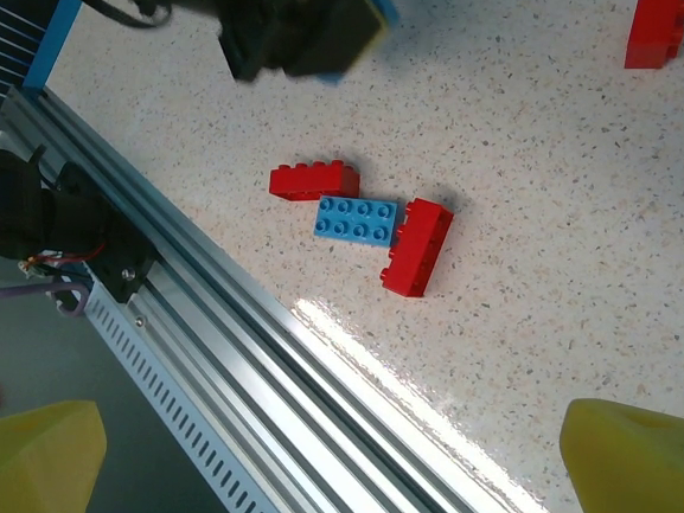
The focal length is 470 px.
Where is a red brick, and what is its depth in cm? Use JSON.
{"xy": [313, 179], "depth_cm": 34.8}
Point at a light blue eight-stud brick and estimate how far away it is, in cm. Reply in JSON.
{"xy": [357, 220], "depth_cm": 33.9}
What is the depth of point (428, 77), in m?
0.344
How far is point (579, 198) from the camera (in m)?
0.286
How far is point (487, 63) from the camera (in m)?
0.323
